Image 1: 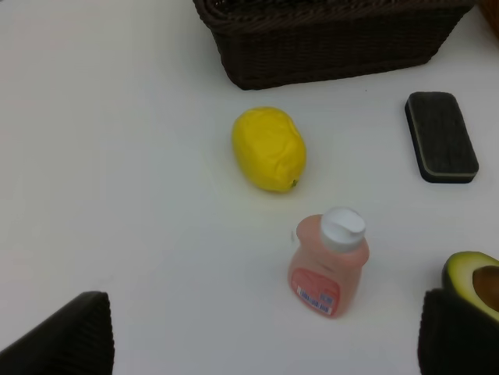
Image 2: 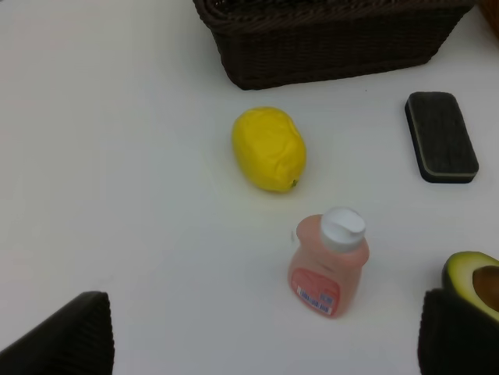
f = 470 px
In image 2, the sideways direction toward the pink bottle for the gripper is right.
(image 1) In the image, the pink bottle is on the right.
